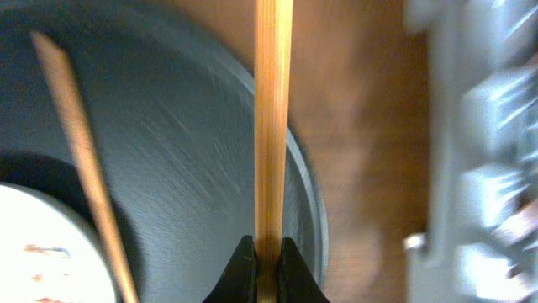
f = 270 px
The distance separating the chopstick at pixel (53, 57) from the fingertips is 18.3 centimeters.
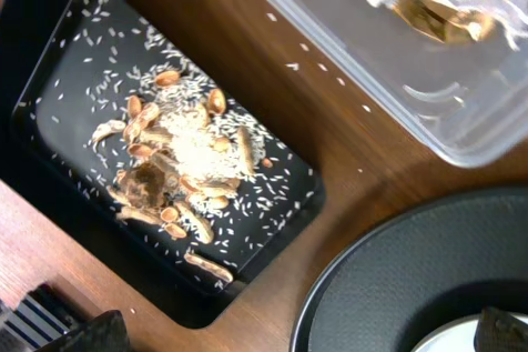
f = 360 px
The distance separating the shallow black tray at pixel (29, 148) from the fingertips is 35.8 centimeters.
